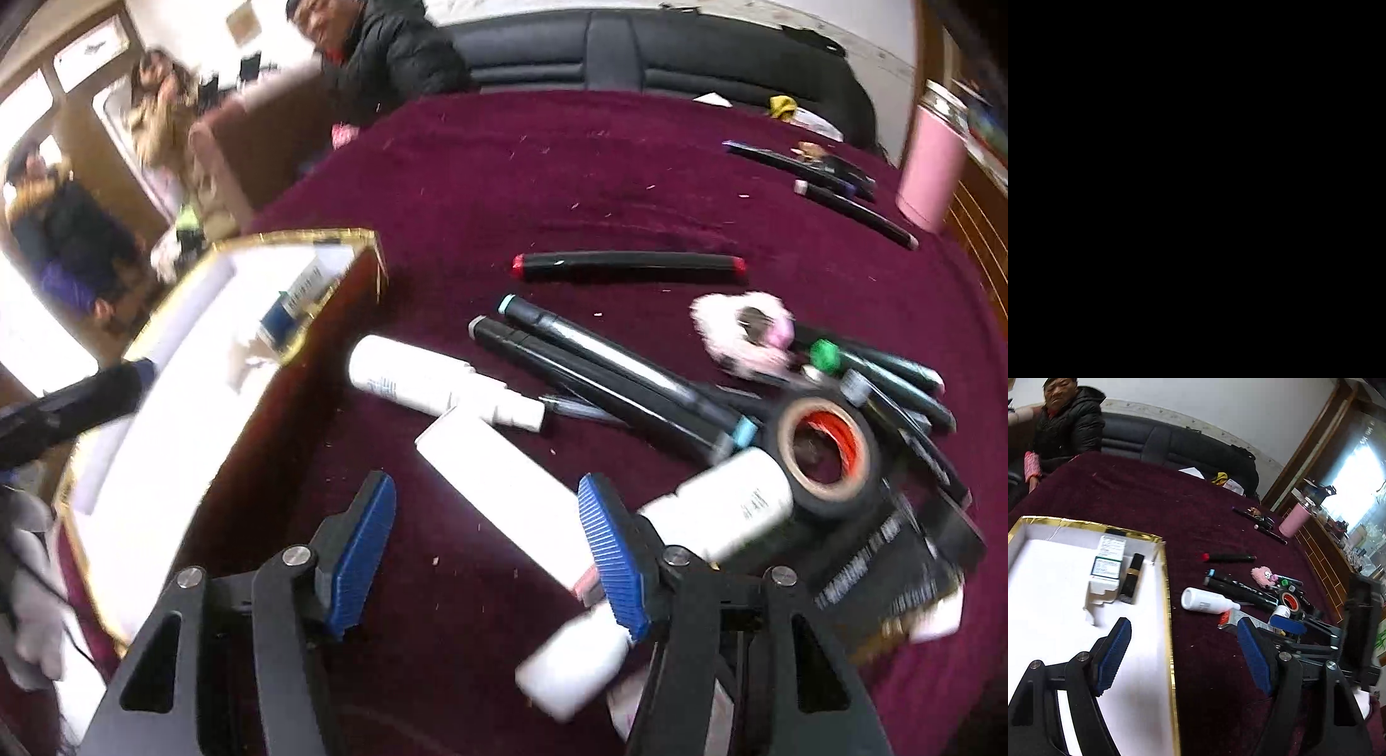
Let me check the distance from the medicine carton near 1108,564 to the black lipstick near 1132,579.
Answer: approx. 0.039 meters
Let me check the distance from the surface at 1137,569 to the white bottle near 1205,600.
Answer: approx. 0.099 meters
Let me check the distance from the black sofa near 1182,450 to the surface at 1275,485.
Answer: approx. 0.928 meters
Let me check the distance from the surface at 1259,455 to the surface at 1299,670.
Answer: approx. 1.893 meters
